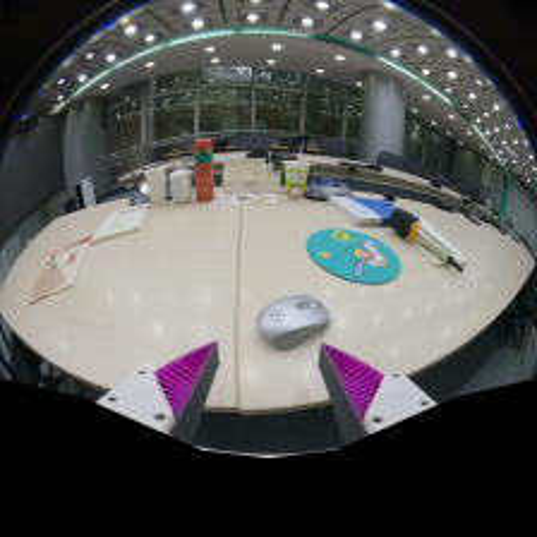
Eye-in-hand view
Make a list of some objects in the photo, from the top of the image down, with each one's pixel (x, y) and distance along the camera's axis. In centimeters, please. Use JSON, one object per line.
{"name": "red bottle", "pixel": [202, 147], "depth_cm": 57.5}
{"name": "green paper cup", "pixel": [296, 173], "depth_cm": 63.8}
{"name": "white mug", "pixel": [180, 183], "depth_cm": 62.0}
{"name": "blue and white book", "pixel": [365, 212], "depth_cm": 59.0}
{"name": "white notebook", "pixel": [123, 221], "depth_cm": 53.9}
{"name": "teal round mouse pad", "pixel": [351, 255], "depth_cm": 42.0}
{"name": "silver computer mouse", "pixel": [286, 322], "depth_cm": 24.2}

